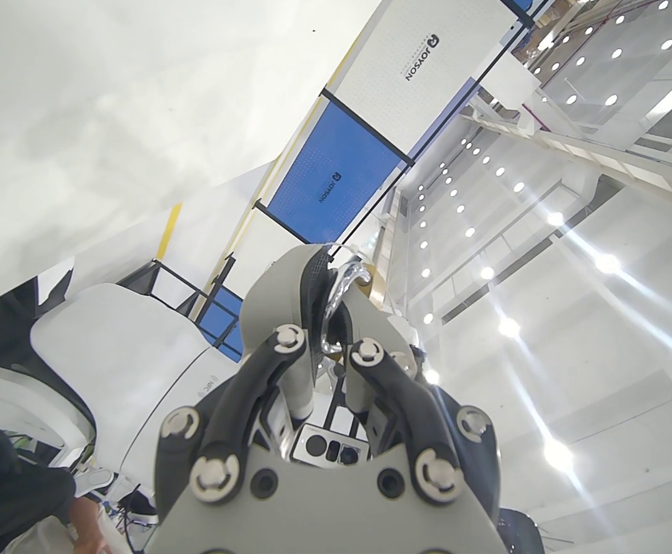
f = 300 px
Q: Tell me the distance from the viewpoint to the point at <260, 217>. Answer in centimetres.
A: 391.7 centimetres from the camera.
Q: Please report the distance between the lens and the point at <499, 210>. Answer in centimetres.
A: It's 879.7 centimetres away.
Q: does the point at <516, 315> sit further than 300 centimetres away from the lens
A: yes
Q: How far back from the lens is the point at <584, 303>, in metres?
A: Depth: 6.621 metres.
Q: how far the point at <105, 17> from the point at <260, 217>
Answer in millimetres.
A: Roughly 3910 millimetres.
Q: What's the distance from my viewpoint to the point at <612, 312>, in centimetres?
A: About 618.3 centimetres from the camera.
